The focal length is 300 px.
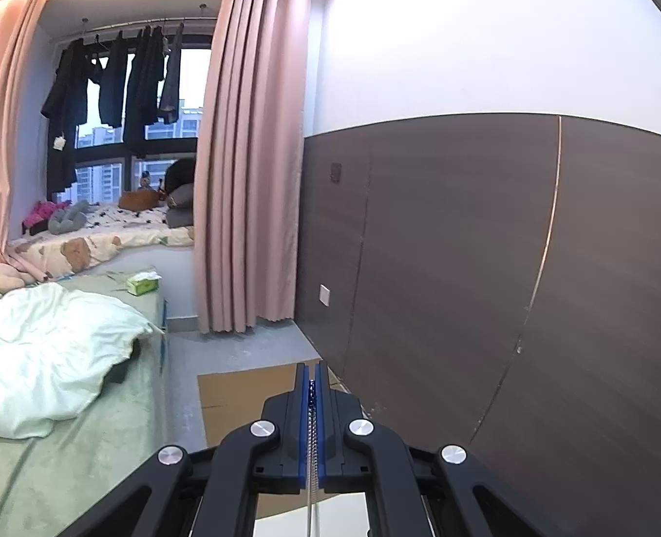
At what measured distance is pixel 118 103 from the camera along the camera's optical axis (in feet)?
4.536

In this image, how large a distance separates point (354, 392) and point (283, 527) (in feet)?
3.249

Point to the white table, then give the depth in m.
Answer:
[340,529], 0.368 m

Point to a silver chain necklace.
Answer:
(312,509)

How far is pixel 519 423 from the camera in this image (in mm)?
571

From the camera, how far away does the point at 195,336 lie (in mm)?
1684

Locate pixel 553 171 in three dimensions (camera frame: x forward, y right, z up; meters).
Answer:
(0.506, 0.498, 0.226)

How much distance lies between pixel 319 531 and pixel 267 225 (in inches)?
59.51

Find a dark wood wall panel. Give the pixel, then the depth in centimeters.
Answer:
(507, 275), 64.4 centimeters

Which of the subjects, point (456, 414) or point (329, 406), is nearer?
point (329, 406)

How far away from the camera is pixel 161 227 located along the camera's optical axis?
159.3 cm

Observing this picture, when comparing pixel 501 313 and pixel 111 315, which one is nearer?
pixel 501 313

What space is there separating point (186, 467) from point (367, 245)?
1.161 meters

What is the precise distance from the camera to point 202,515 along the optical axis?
41 mm

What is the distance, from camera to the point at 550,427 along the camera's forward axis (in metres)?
0.488

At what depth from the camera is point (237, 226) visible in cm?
153.2

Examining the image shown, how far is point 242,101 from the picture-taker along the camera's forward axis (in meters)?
1.348

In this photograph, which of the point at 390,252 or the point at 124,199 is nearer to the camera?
the point at 390,252

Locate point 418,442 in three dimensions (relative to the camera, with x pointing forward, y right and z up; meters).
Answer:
(0.910, 0.328, -0.615)

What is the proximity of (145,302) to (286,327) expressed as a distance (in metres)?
1.008
